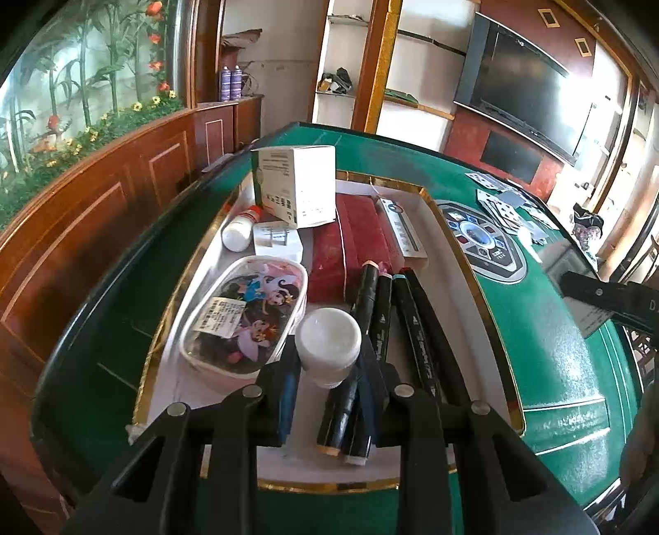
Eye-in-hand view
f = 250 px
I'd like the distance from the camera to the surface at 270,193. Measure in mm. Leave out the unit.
235

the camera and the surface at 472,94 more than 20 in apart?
yes

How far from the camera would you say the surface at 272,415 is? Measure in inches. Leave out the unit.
2.7

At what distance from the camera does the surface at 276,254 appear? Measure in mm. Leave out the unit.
203

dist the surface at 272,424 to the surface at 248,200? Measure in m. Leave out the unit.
0.256

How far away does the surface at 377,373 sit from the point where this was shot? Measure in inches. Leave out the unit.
3.4

